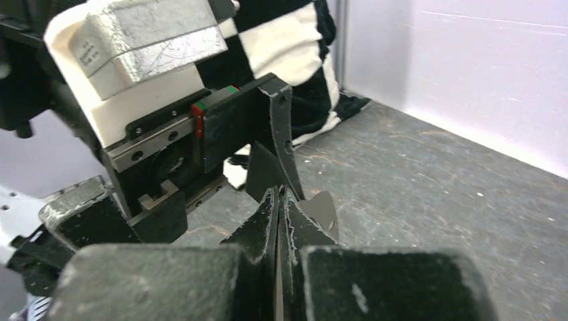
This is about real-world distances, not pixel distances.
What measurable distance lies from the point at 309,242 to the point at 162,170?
4.48 inches

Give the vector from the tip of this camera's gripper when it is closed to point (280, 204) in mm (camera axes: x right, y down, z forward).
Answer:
(1, 1, -32)

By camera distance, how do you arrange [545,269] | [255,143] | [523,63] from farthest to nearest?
[523,63] → [545,269] → [255,143]

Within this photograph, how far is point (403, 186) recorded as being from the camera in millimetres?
540

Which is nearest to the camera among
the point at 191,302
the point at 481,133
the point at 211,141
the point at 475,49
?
the point at 191,302

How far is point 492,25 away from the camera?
544 mm

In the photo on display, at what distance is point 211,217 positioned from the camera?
0.52m

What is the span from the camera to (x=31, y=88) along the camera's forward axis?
18.4cm

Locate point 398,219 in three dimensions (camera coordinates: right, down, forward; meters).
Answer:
(0.193, 0.097, 0.479)

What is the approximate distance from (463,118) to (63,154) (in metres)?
0.89

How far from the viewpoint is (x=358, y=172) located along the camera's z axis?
58.2cm

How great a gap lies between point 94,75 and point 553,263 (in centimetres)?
55.7

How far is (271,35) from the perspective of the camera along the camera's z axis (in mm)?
491

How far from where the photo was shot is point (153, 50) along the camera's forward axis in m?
0.09

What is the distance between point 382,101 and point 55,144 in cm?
80.3

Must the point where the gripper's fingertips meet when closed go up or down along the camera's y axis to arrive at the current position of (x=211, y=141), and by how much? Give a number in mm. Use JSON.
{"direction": "up", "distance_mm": 28}

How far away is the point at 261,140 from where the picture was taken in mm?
189

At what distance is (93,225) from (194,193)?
96 mm

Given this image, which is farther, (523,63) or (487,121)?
(487,121)

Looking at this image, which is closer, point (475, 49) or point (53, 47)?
point (53, 47)

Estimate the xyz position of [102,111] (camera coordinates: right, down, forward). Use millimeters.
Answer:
(-73, -20, 117)

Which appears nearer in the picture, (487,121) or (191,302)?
(191,302)

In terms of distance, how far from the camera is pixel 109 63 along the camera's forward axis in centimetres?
9.1

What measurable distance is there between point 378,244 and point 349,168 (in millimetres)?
186

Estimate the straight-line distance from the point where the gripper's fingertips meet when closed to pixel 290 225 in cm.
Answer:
5.6

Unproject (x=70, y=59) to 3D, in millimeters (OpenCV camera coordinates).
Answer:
(-79, -38, 107)

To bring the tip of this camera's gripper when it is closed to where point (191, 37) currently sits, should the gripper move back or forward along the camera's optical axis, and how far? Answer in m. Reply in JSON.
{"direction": "back", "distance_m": 0.053}
